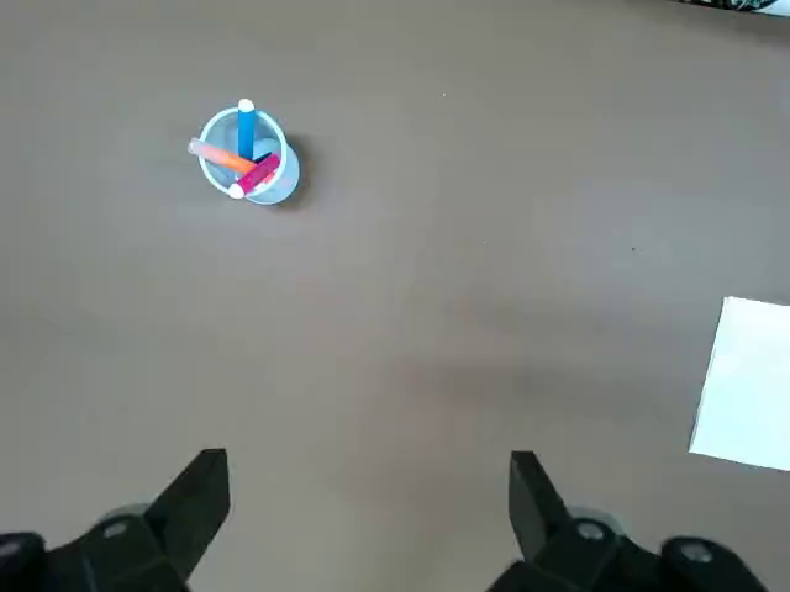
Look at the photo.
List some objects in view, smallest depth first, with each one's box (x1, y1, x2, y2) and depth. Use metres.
blue marker: [237, 99, 257, 160]; 0.476 m
orange marker: [188, 138, 256, 175]; 0.481 m
light blue cup: [198, 107, 300, 205]; 0.509 m
pink marker: [228, 153, 280, 199]; 0.526 m
white paper: [690, 297, 790, 470]; 0.626 m

